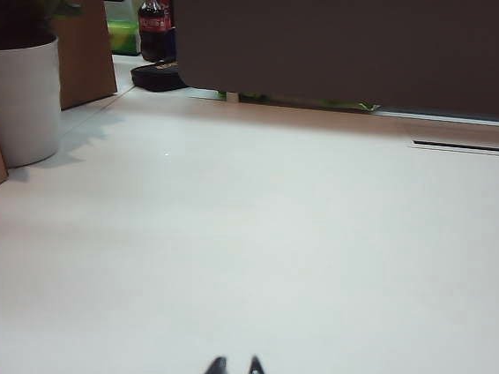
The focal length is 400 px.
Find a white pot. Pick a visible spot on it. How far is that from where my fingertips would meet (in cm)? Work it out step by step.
Where the fingertips would meet: at (238, 373), depth ≈ 9.5 cm
White pot: at (24, 79), depth ≈ 43.6 cm
Forward = object depth - fingertip depth = 43.6 - 9.5 = 34.1 cm
Right of the fingertips ≈ -26.5 cm
Down from the fingertips ≈ -18.2 cm
Distance = √(forward² + right² + down²) = √(34.1² + (-26.5)² + (-18.2)²) = 46.9 cm
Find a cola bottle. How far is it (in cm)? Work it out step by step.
Pixel: (155, 19)
Edge pixels: (139, 30), (167, 30)
Span in the image = 167 - 139 = 28 px
Real span ≈ 6.8 cm
Distance from the camera = focal length · real span / span in the image = 400 · 6.8 / 28 = 97.1 cm
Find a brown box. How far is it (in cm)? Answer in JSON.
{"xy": [85, 52], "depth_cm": 65.0}
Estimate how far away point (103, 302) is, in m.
0.305
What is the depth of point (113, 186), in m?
0.456
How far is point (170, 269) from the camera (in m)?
0.342
